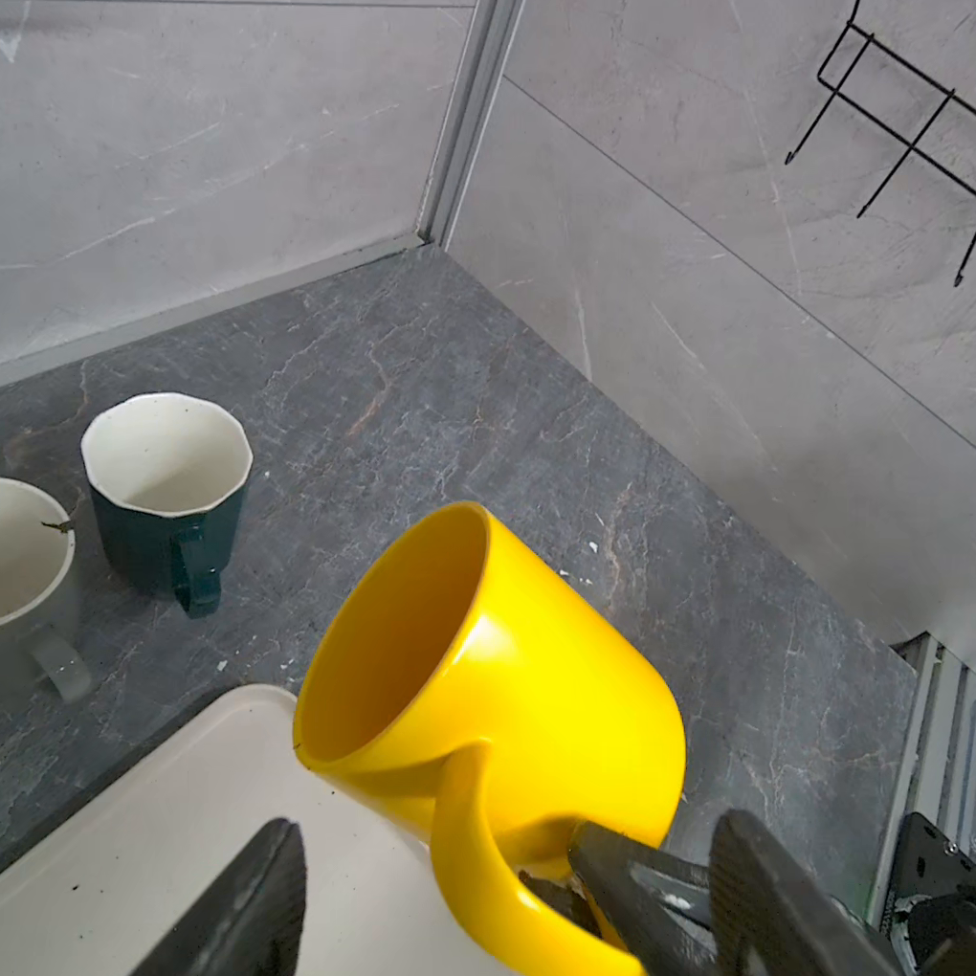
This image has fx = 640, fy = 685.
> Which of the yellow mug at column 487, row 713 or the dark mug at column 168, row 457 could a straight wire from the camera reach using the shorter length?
the yellow mug
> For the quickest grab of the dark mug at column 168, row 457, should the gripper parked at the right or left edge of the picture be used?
left
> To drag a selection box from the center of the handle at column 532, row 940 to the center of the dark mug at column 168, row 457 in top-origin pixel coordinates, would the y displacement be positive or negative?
negative
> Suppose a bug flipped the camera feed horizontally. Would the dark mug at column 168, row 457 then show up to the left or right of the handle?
right
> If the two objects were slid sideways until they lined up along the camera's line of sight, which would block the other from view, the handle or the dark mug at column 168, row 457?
the handle
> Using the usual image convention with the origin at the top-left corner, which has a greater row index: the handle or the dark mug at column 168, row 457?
the handle
